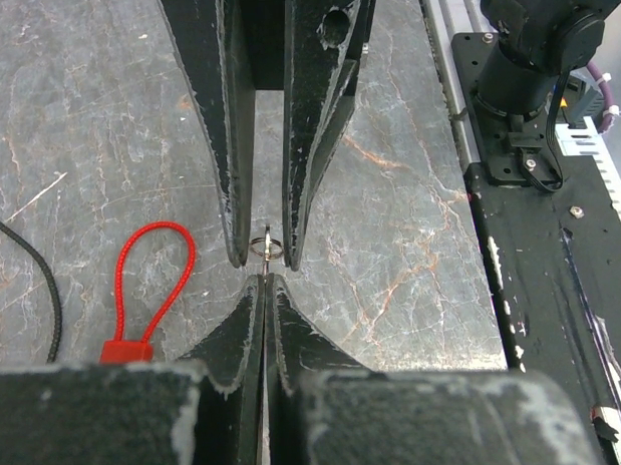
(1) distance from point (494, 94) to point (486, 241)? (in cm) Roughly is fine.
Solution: approx 14 cm
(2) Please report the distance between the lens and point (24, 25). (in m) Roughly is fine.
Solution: That's 0.49 m.
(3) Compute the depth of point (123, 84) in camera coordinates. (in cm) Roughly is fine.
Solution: Its depth is about 45 cm.
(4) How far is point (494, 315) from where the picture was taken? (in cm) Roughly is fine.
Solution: Maybe 34 cm.
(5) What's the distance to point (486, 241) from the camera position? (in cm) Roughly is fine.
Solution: It's roughly 38 cm from the lens.
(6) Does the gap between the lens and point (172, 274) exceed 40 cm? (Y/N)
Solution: N
